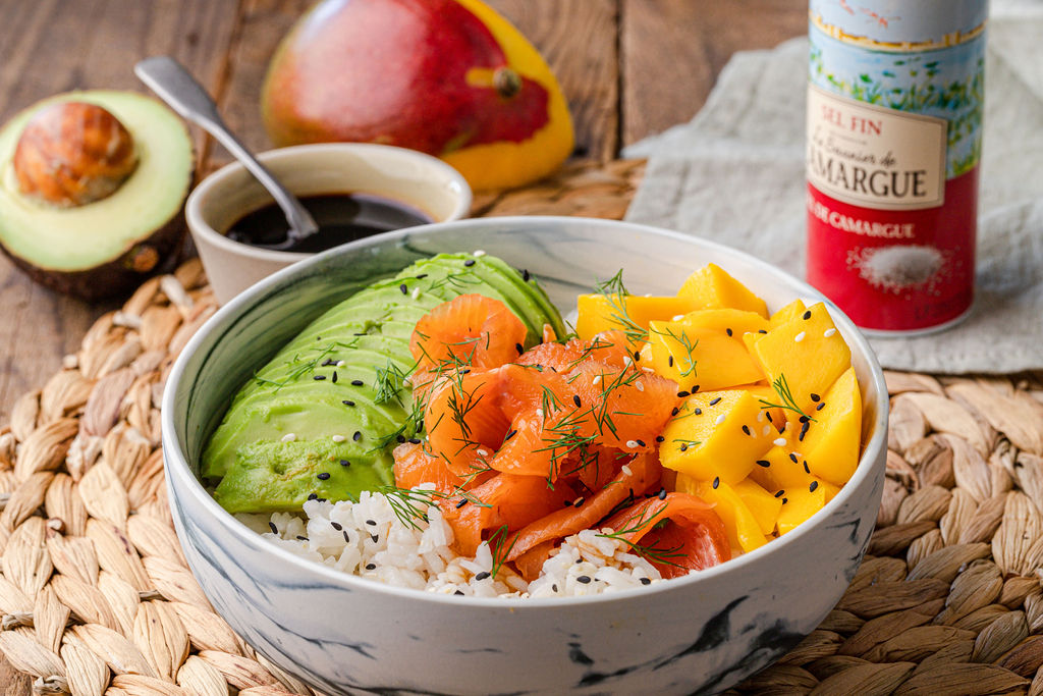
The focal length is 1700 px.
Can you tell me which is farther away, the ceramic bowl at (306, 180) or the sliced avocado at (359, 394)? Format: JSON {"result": "ceramic bowl"}
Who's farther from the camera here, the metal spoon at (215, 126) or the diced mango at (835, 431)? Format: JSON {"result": "metal spoon"}
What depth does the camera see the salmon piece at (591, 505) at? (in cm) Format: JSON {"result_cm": 36.8}
